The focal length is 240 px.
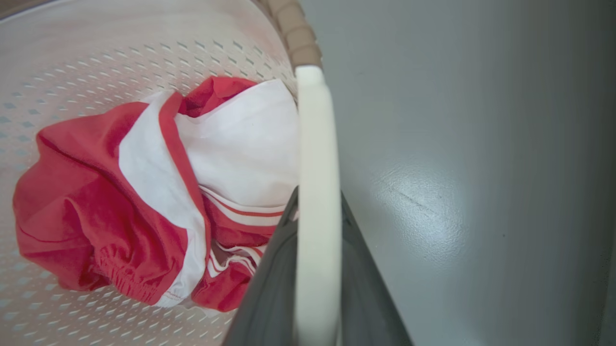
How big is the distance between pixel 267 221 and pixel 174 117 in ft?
0.316

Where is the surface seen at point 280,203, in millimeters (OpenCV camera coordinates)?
(-20, 22, 164)

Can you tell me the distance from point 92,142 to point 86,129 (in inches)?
0.48

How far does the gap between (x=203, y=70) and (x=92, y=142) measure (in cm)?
9.0

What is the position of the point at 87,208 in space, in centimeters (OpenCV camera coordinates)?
(-15.0, 2.6, 15.3)

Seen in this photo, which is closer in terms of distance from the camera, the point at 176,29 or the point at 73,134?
the point at 176,29

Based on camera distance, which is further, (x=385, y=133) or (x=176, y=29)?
(x=385, y=133)

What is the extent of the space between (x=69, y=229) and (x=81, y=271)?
0.158 ft

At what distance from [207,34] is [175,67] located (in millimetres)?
47

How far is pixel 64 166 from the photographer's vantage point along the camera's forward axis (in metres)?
0.168

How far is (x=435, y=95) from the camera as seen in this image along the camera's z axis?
19.0cm

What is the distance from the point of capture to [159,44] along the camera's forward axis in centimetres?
14.2

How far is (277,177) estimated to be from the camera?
161mm

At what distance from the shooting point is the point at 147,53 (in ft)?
0.487

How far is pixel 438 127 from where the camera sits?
190mm

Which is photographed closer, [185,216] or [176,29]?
[176,29]

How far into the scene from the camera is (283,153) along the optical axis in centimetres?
16.4

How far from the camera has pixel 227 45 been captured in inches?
5.45

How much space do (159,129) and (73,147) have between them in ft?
0.278

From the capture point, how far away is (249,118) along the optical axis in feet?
0.542

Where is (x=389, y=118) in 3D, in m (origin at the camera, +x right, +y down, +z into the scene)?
(0.067, -0.043, 0.196)
